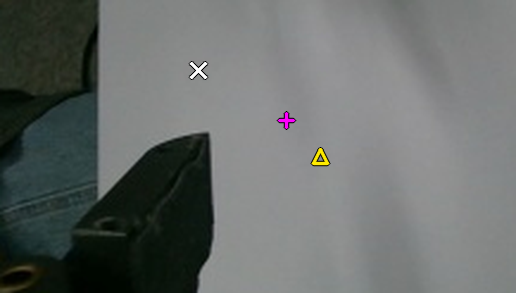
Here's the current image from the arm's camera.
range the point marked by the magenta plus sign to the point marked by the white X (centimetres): 5
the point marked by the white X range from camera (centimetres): 26
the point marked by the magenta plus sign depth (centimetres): 23
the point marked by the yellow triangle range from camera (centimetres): 22
